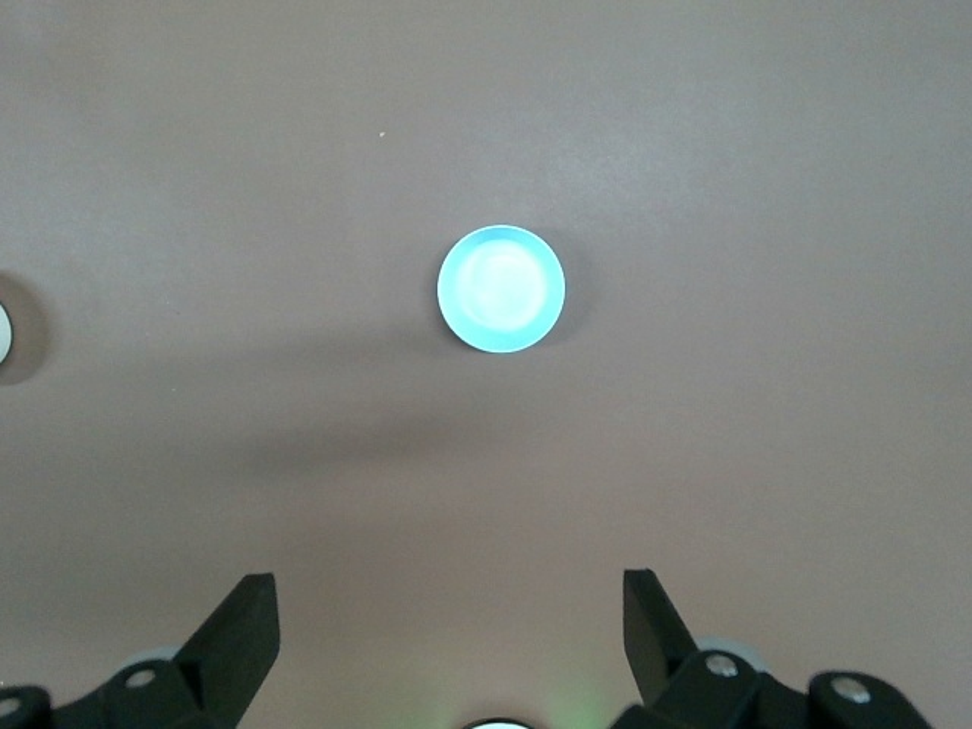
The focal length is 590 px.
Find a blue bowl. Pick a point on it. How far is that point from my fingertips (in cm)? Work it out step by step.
Where the fingertips would meet: pixel (451, 580), depth ~ 16.4 cm
Blue bowl: pixel (501, 277), depth ~ 58.9 cm
Forward = object depth - fingertip depth = 58.9 - 16.4 = 42.5 cm
Right of the fingertips ~ 2.3 cm
Down from the fingertips ~ -14.9 cm
Distance = sqrt(forward**2 + right**2 + down**2) = sqrt(42.5**2 + 2.3**2 + (-14.9)**2) = 45.1 cm
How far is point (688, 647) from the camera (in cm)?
11.5
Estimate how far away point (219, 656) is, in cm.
11.7
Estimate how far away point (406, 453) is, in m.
0.636
